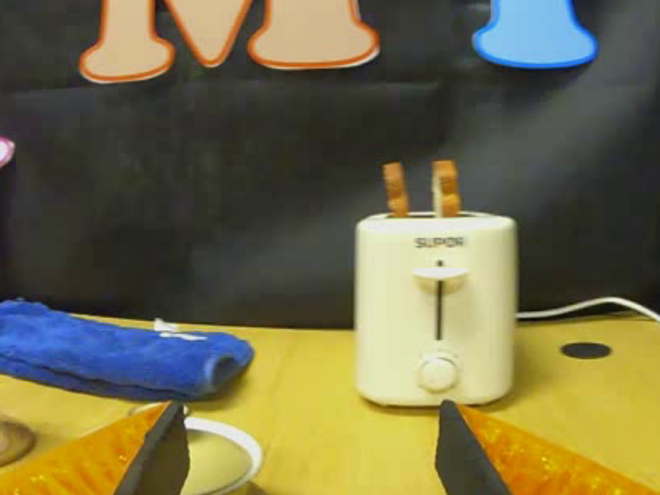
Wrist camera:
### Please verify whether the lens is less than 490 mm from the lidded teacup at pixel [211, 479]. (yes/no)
yes

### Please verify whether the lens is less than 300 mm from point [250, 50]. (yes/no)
no

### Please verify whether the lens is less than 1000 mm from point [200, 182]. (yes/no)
yes

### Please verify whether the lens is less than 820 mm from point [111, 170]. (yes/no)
yes

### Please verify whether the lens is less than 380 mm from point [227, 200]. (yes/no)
no

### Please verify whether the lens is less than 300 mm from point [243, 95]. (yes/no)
no

